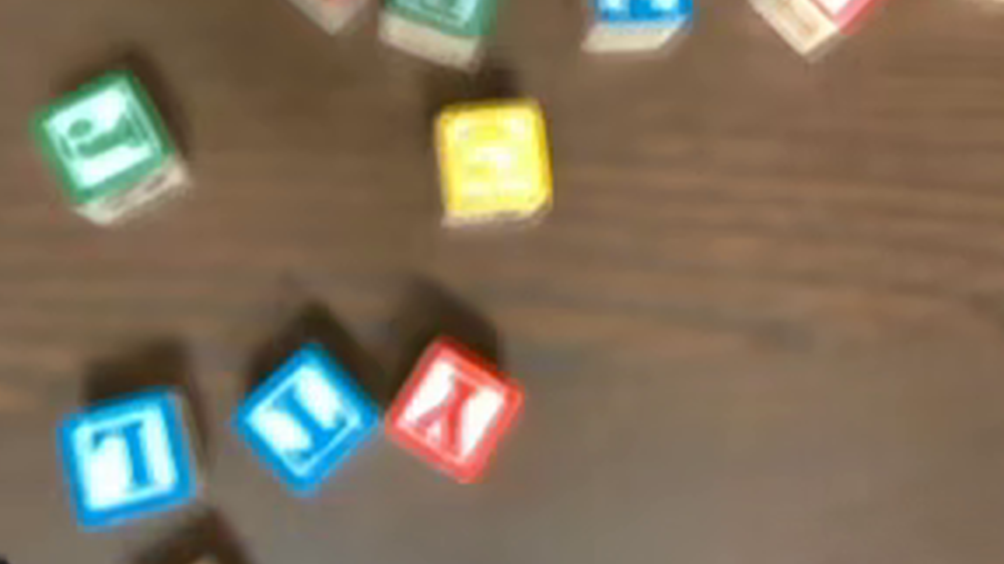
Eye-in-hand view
Would the yellow cube at pixel (495,166) be narrow enough for fingers opened to 2cm? (Y/N)
N
If the yellow cube at pixel (495,166) were slid to the blue-lettered block at pixel (127,460), which way would it move in the image, down or up?
down
Relative to the yellow cube at pixel (495,166), is the blue-lettered block at pixel (127,460) on the left or the right in the image?
left
Is the blue-lettered block at pixel (127,460) under 5.6cm wide? (Y/N)
Y
